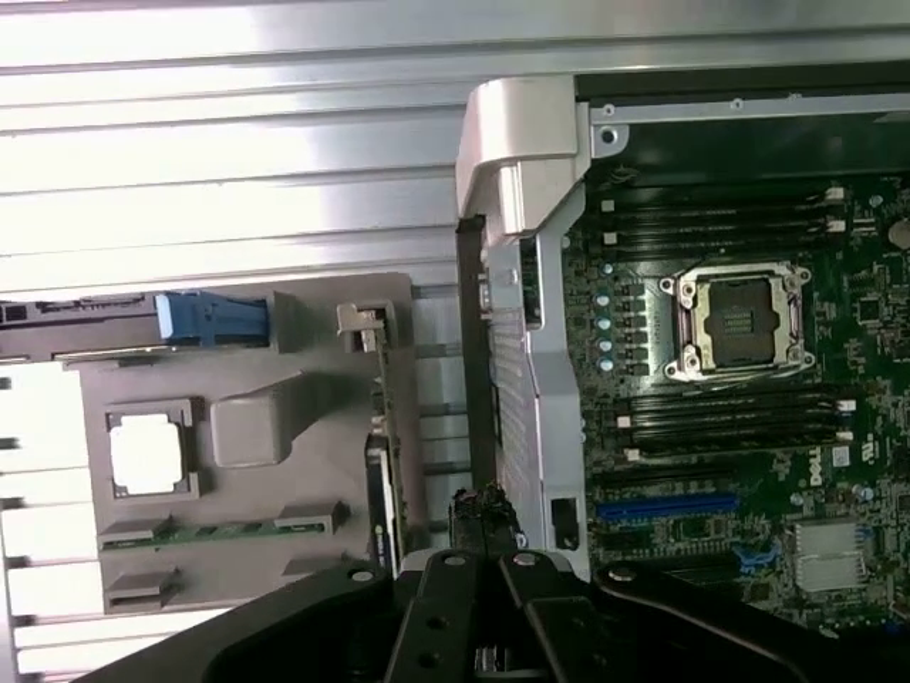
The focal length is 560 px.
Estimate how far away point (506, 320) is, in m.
0.27
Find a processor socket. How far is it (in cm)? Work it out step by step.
Location: (737, 312)
Edges: (677, 324), (801, 318)
Span in pixels = sqrt((801 - 677)**2 + (324 - 318)**2) = 124 px
True span ~ 8.4 cm
Depth = focal length * true span / span in pixels = 560 * 8.4 / 124 = 37.9 cm
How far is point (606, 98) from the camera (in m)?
0.21
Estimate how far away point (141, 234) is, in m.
0.37
